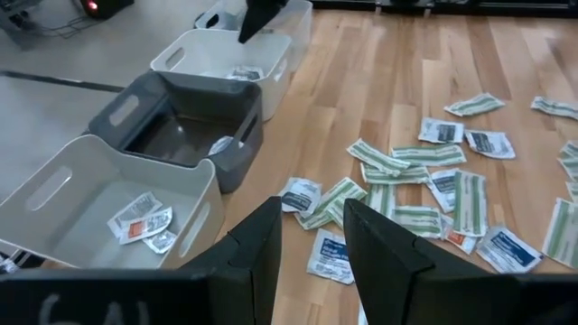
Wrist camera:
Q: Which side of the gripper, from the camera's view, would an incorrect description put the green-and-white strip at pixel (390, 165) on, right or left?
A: left
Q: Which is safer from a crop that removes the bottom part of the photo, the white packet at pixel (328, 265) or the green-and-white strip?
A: the green-and-white strip
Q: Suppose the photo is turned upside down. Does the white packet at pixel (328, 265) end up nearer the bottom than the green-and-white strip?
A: no
